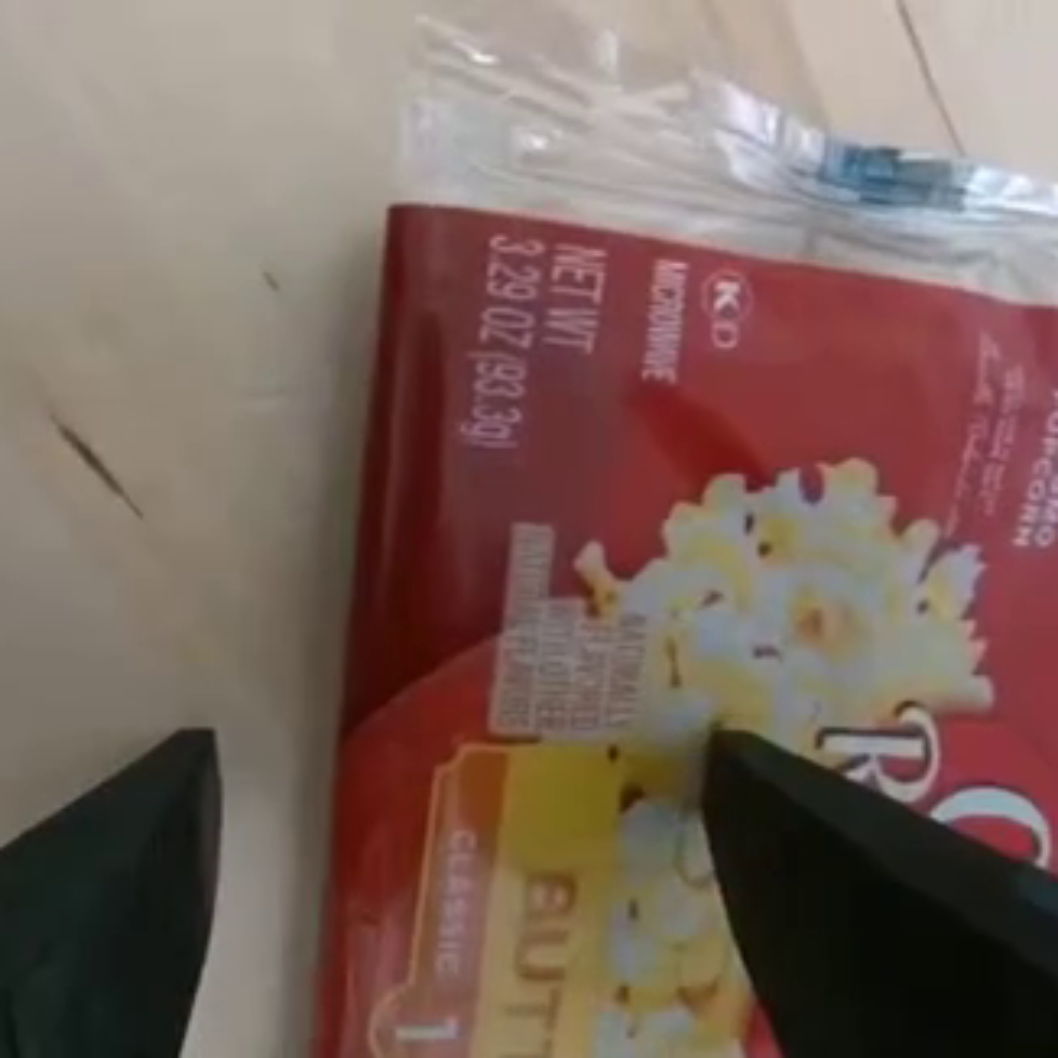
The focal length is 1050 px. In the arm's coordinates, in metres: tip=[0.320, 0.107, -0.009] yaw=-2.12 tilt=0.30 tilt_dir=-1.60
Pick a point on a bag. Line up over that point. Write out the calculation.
Bag: pixel (806, 618)
Where the gripper would land: (477, 766)
Offset right in the image ~ 0.033 m
Offset up in the image ~ 0.015 m
Image right, in the arm's axes = (cos(yaw), sin(yaw)) = (cos(-2.12), sin(-2.12)) = (-0.522, -0.853)
Image up, in the arm's axes = (-sin(yaw), cos(yaw)) = (0.853, -0.522)
Move = offset right * image right + offset up * image up = 0.033 * (-0.522, -0.853) + 0.015 * (0.853, -0.522) = (-0.004, -0.036) m
Goal = tip + move = (0.320, 0.107) + (-0.004, -0.036) = (0.316, 0.071) m
Distance to move = sqrt((-0.004)**2 + (-0.036)**2) = 0.036 m
Lined up to begin with (within 0.02 m)? 0.036 >= 0.02, so no
